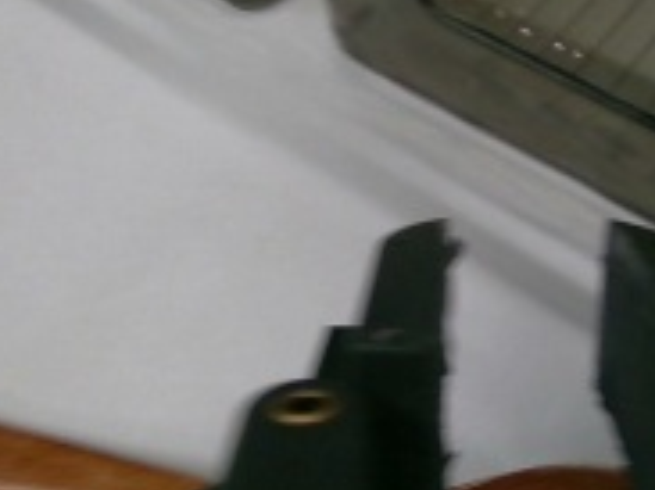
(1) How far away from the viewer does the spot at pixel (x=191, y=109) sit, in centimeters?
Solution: Roughly 20.4 centimeters from the viewpoint.
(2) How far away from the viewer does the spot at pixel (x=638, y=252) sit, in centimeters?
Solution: Roughly 8.9 centimeters from the viewpoint.
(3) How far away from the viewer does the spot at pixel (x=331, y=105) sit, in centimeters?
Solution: Roughly 19.6 centimeters from the viewpoint.
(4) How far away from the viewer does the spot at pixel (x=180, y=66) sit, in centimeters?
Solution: Roughly 21.3 centimeters from the viewpoint.
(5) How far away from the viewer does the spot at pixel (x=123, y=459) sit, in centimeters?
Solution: Roughly 15.4 centimeters from the viewpoint.
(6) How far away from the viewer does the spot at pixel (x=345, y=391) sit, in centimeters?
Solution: Roughly 7.2 centimeters from the viewpoint.
